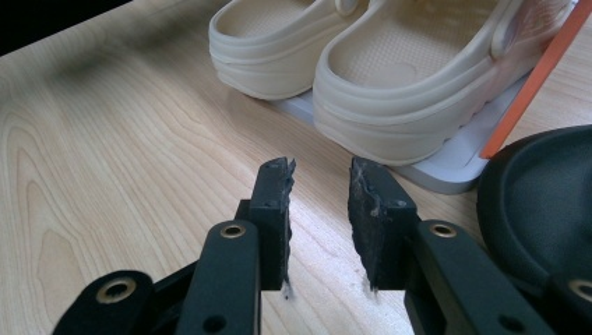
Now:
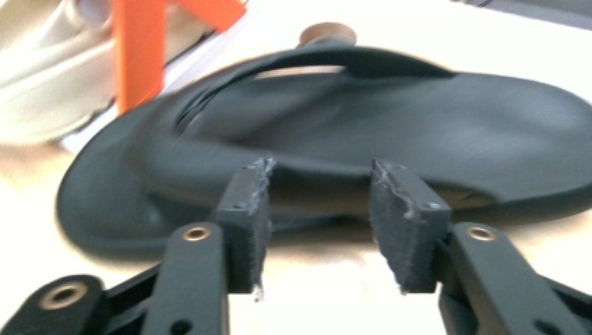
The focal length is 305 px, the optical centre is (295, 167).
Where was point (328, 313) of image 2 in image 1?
out of view
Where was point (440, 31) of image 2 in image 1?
out of view
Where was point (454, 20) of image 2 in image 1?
out of view
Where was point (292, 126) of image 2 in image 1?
out of view
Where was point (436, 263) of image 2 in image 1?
on the gripper
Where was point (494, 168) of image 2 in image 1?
out of view
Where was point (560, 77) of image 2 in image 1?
out of view
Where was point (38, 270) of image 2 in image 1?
hidden
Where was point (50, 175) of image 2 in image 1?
hidden
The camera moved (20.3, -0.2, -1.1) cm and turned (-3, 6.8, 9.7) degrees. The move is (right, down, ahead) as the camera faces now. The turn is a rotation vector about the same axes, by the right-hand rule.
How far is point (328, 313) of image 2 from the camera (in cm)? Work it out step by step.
Match in image 1: out of view, so can't triangulate
Depth by eye ≈ 13.5 cm
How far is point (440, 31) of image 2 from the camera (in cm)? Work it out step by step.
Match in image 1: out of view, so can't triangulate
Depth by eye ≈ 23.1 cm
